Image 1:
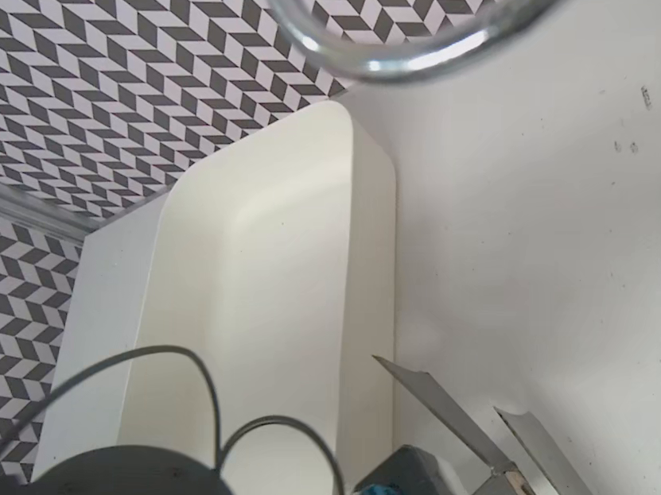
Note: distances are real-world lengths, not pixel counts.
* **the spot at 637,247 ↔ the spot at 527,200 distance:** 92 mm
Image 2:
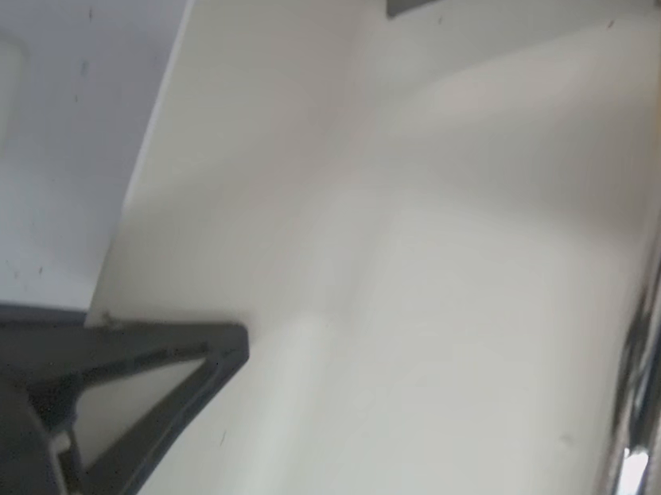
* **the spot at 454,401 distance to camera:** 195 mm
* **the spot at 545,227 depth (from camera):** 182 mm
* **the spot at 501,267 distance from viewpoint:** 189 mm
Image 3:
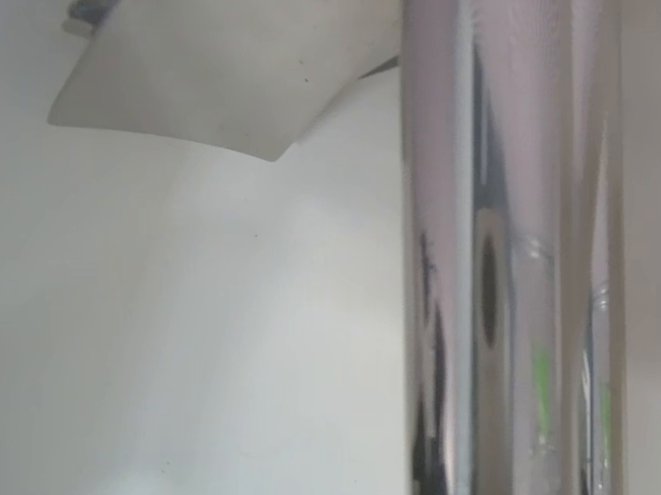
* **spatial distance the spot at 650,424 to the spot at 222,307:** 140 mm
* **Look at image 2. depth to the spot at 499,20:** 189 mm
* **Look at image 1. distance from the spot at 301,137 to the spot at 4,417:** 574 mm
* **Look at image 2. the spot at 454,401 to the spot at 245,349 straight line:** 79 mm
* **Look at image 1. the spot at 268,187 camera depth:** 597 mm
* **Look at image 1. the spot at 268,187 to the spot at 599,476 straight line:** 419 mm
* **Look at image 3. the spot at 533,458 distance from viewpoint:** 61 mm
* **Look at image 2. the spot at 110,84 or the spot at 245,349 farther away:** The spot at 110,84
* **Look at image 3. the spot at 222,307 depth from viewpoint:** 190 mm
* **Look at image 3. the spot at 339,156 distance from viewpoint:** 180 mm
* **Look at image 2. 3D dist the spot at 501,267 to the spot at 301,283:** 80 mm
